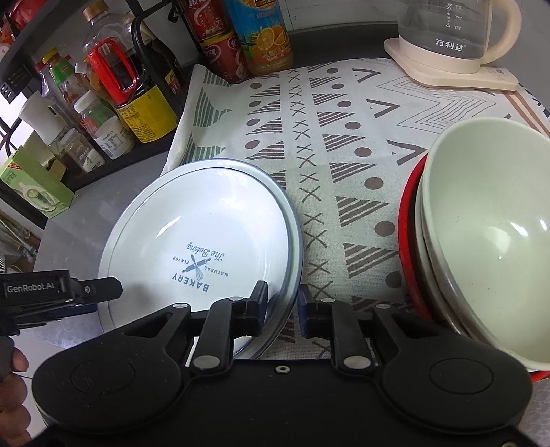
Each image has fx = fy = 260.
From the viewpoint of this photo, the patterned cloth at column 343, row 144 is 262 mm away.
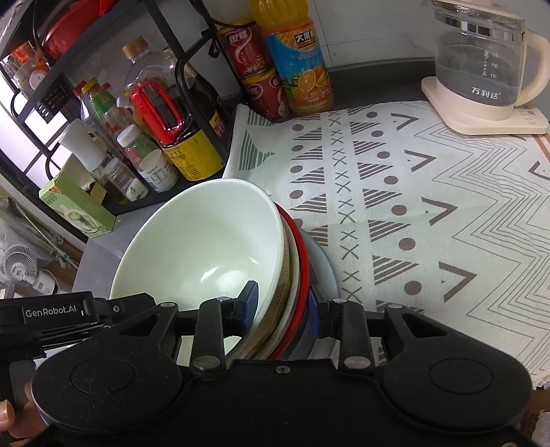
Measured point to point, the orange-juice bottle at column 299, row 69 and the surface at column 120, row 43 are 356 mm apart.
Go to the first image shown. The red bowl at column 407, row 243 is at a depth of 118 mm.
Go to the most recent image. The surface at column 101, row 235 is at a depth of 450 mm.
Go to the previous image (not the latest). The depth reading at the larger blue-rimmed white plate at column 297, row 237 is 164 mm.
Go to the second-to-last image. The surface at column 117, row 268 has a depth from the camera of 195 mm.
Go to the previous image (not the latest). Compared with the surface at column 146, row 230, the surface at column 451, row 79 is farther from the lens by 44 mm.
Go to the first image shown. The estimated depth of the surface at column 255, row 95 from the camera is 350 mm.
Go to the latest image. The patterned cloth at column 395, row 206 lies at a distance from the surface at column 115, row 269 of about 449 mm.
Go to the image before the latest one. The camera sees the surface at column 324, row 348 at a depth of 172 mm.
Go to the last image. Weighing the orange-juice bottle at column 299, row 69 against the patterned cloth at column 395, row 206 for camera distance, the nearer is the patterned cloth.
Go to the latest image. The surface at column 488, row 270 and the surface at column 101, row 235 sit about 648 mm from each other.
